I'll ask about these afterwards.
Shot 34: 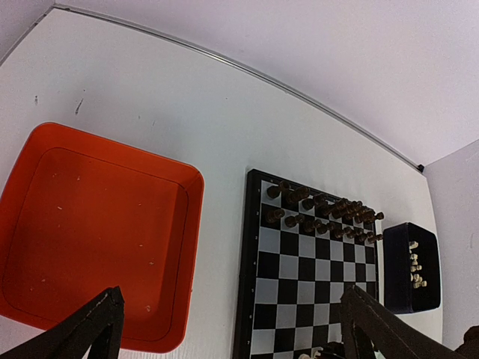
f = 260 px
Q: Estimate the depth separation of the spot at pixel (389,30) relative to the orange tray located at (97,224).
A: About 0.112 meters
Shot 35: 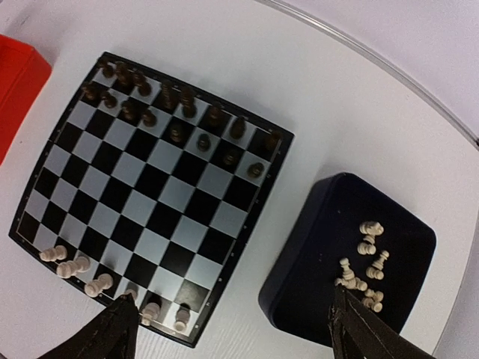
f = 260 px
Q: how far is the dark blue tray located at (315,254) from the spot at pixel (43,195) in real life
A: About 0.344 meters
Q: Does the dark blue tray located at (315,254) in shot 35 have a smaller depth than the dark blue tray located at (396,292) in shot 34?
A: Yes
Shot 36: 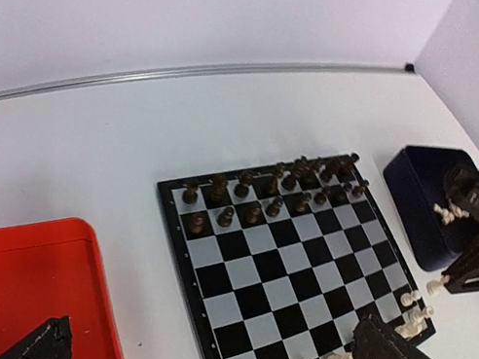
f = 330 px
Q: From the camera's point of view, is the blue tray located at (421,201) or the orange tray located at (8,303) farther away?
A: The blue tray
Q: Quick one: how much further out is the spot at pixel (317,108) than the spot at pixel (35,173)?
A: About 0.194 meters
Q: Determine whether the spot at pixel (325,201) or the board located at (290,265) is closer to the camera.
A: The board located at (290,265)
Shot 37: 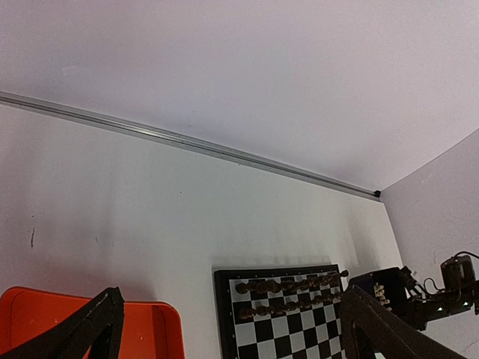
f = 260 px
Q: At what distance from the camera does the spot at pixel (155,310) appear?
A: About 0.268 meters
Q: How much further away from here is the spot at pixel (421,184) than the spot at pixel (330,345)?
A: About 0.356 meters
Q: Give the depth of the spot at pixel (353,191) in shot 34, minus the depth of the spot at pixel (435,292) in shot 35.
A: 0.146 meters
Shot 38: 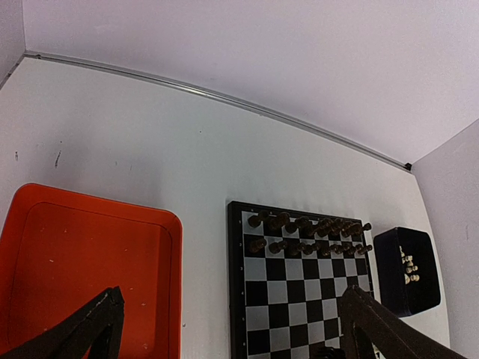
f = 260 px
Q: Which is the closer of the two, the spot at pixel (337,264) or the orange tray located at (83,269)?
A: The orange tray located at (83,269)
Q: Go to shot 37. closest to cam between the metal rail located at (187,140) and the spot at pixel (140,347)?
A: The spot at pixel (140,347)
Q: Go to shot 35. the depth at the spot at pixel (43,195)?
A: About 0.258 meters
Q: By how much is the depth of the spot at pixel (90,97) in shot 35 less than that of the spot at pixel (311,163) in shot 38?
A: 0.210 meters
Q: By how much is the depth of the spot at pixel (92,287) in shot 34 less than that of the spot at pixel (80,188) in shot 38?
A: 0.067 meters
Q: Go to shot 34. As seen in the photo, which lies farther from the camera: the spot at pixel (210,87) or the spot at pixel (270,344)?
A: The spot at pixel (210,87)
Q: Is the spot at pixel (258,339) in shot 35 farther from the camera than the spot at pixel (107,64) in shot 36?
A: No
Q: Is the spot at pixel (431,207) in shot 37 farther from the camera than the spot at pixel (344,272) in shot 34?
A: Yes
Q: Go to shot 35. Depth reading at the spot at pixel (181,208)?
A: About 0.275 meters
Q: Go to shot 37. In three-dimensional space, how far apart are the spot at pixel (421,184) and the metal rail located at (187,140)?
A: About 0.786 meters
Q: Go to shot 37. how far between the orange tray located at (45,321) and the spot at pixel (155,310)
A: About 0.134 meters
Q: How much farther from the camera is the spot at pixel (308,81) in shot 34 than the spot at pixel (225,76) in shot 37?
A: 0.141 meters
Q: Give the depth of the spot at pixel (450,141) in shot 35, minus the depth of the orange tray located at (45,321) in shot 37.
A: 0.168 meters
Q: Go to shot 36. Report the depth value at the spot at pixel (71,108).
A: About 0.420 meters
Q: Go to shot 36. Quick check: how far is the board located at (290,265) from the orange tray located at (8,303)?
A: About 0.303 meters
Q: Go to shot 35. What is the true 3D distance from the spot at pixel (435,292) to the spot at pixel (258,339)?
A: About 0.309 meters
